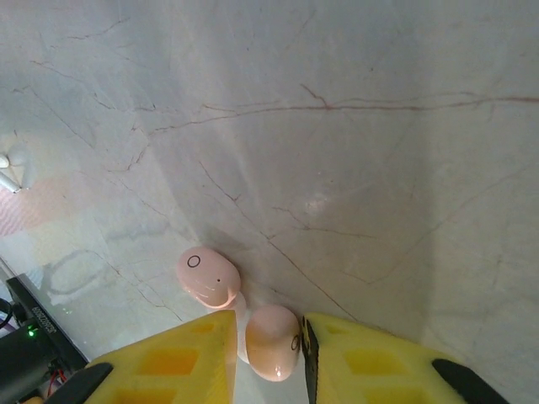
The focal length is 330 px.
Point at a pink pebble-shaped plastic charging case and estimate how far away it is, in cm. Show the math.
Location: (208, 277)
Edges: (181, 255), (234, 297)
Span in the image = √((234 - 181)² + (297 - 255)²) = 68 px
Actual span ≈ 2.1 cm
Distance = focal length · actual span / span in the image = 330 · 2.1 / 68 = 10.2 cm
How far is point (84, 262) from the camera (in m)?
0.201
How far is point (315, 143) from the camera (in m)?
0.072
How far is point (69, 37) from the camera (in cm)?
12.3
